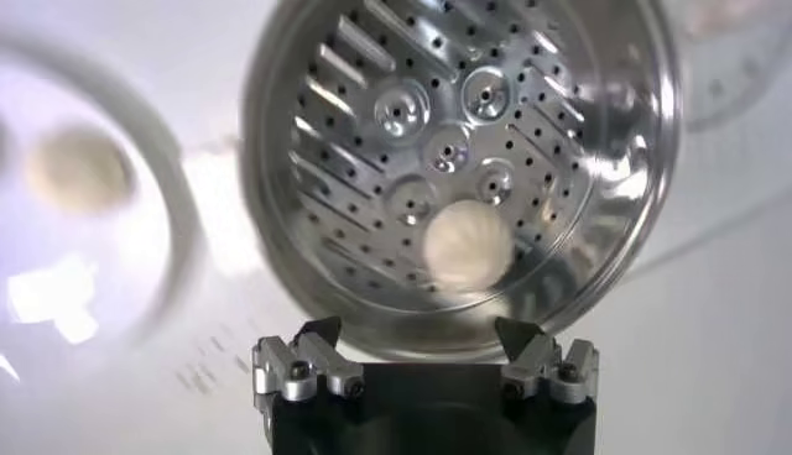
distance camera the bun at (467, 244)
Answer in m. I'd estimate 0.321 m.
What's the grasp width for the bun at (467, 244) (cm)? I'd estimate 7.2 cm.
